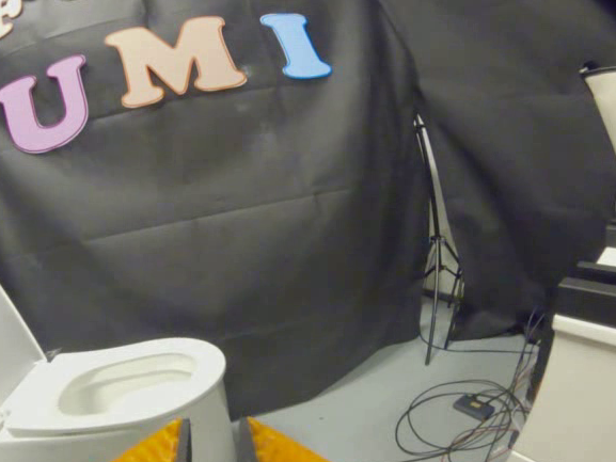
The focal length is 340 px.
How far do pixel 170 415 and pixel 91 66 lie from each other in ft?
3.127

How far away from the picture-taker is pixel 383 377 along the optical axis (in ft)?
3.645

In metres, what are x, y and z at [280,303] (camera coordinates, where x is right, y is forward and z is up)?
(-0.072, 0.920, -0.226)

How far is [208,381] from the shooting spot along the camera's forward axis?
51.6 centimetres

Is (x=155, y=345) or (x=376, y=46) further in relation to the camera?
(x=376, y=46)

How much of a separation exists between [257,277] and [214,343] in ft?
0.789

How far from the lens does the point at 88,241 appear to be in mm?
720

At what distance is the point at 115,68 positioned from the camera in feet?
2.304

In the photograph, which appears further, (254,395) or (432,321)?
(432,321)

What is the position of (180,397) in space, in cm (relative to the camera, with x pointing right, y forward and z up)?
(-19.0, 45.8, -30.4)

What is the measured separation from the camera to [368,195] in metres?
0.978

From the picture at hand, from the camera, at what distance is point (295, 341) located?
95.6 centimetres

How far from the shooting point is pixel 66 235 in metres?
0.699

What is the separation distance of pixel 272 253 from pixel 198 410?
0.504 m

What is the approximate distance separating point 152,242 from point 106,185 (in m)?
0.205

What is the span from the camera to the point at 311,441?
31.73 inches

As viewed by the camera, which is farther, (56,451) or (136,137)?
(136,137)
